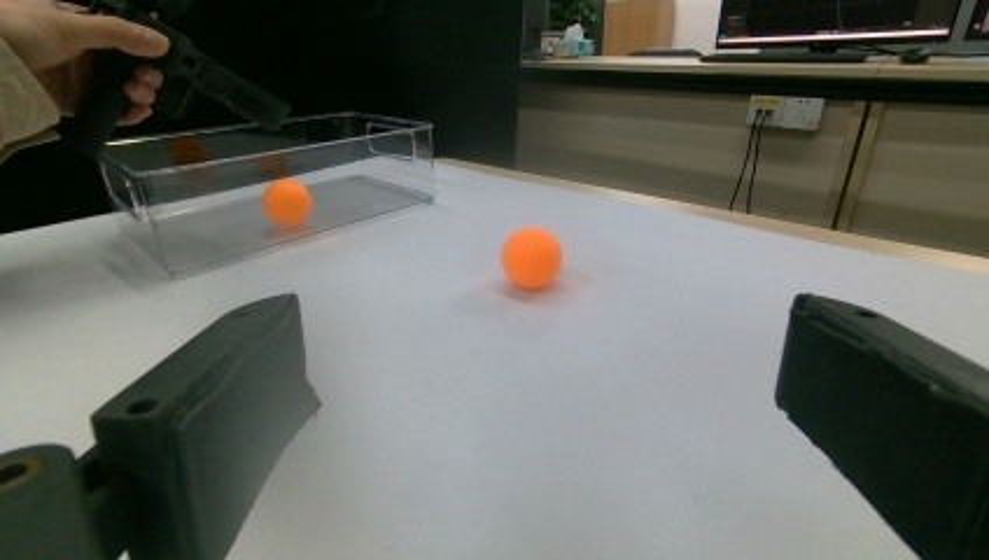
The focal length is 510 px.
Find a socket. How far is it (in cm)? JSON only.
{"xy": [763, 101], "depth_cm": 133.5}
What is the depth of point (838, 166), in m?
1.310
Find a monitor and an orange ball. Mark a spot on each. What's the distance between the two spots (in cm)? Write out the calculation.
Monitor: at (761, 24), depth ≈ 157.6 cm
Orange ball: at (530, 250), depth ≈ 31.9 cm
Gap in the image plane ≈ 112.9 cm
Depth gap = 157.6 − 31.9 = 125.7 cm
Straight-line distance = √(gap in the image plane² + depth gap²) = √(112.9² + 125.7²) = 169.0 cm
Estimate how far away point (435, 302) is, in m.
0.328
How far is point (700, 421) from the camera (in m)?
0.221
